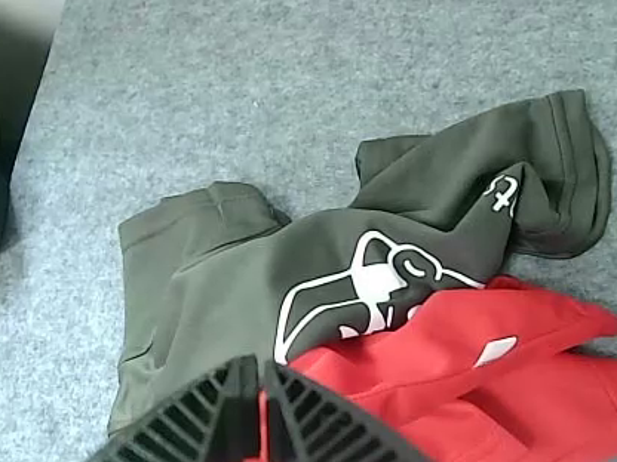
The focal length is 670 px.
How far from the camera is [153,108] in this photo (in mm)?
489

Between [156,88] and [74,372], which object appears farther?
[156,88]

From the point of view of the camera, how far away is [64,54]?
0.544 m

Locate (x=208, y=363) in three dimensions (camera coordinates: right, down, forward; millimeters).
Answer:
(-48, 64, 318)

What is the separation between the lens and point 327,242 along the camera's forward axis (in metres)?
0.334

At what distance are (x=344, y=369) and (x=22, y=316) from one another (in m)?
0.281

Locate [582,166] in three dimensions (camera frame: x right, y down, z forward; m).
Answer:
(0.141, -0.033, 0.350)

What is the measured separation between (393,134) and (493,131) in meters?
0.074

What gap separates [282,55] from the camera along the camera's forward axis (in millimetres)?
466

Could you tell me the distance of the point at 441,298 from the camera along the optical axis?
313 millimetres

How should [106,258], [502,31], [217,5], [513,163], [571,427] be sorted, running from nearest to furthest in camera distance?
[571,427]
[513,163]
[502,31]
[106,258]
[217,5]

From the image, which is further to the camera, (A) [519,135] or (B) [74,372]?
(B) [74,372]

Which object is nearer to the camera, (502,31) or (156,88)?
(502,31)

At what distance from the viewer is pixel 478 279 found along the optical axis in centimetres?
32.9

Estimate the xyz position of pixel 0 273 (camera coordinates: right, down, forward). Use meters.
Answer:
(-0.224, 0.031, 0.484)

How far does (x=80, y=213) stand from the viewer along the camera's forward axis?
47.7 centimetres

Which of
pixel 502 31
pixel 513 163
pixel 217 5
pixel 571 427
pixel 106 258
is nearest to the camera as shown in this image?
pixel 571 427

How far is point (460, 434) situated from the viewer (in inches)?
11.83

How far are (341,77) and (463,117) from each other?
0.288ft

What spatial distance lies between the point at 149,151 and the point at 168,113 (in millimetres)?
32

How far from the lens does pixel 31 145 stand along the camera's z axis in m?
0.519

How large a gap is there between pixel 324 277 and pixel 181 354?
83 millimetres

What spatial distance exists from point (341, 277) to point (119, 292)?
0.611ft
